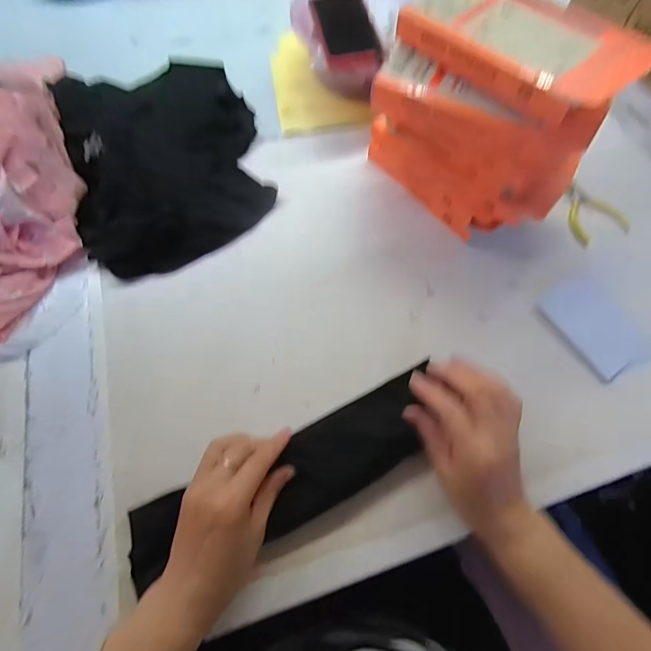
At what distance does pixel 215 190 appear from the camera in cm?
49.0

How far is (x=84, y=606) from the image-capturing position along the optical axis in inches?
12.86

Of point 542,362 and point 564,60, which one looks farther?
point 542,362

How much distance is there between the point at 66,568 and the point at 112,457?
0.092m

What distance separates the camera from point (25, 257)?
16.77 inches

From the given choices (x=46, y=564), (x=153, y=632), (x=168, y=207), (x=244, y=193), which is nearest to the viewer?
(x=153, y=632)

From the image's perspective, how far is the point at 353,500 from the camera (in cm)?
36.0

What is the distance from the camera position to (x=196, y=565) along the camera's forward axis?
28.7 centimetres

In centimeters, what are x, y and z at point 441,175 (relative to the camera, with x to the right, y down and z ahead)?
(14.0, -18.2, 43.6)

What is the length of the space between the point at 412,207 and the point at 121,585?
1.685 ft

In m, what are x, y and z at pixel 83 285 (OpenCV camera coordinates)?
(-0.289, -0.048, 0.441)

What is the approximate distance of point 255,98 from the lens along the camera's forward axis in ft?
1.881

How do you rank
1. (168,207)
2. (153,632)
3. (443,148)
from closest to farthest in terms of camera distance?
1. (153,632)
2. (443,148)
3. (168,207)

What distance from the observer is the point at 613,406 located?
40.5 centimetres

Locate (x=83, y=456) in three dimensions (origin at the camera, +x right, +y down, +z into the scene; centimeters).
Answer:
(-23.7, 12.8, 36.9)

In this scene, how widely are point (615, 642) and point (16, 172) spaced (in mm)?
696

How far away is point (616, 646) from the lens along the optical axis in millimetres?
266

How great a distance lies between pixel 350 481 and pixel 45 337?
1.207 feet

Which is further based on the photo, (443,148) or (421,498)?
(443,148)

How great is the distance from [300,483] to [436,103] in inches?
15.28

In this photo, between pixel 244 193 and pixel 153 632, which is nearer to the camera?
pixel 153 632

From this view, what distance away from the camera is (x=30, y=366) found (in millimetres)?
404

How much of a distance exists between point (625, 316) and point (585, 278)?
0.061 metres
